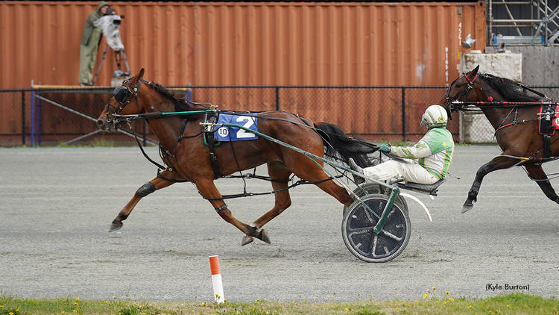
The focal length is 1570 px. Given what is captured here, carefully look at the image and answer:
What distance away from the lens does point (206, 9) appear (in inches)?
1655

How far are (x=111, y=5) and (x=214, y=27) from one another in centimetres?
283

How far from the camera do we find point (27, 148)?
40.3 metres

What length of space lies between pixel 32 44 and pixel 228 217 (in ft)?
89.4

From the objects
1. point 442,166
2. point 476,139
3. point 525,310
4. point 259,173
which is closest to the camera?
point 525,310

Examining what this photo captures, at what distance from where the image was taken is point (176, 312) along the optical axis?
433 inches

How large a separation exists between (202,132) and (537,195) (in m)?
9.93

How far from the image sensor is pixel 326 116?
137ft

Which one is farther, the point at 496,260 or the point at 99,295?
the point at 496,260

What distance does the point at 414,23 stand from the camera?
4191cm

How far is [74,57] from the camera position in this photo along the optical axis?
42312 mm

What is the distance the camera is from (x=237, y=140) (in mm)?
15727

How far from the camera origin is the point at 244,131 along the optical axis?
15703 mm

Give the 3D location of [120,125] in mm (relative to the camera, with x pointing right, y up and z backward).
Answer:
(-1681, 343, -16578)

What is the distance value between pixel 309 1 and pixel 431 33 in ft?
11.1

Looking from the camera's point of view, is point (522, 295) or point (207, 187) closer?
point (522, 295)

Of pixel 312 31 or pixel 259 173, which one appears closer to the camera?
pixel 259 173

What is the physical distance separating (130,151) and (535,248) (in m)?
23.5

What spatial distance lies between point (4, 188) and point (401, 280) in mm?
14776

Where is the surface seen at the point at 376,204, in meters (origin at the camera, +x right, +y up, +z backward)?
(0.92, -0.44, -14.91)

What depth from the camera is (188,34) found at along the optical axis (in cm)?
4206

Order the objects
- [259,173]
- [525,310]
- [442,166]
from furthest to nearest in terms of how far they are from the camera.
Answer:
[259,173] > [442,166] > [525,310]

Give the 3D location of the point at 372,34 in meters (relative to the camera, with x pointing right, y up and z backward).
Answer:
(2.49, 3.28, -42.03)
